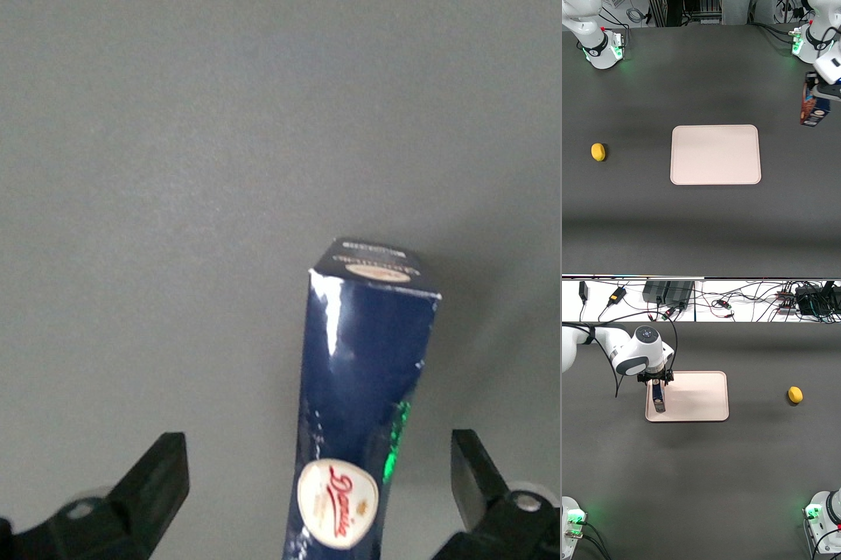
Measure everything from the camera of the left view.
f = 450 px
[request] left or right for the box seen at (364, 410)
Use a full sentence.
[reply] For alignment with the box seen at (364, 410), the direction of travel is right.
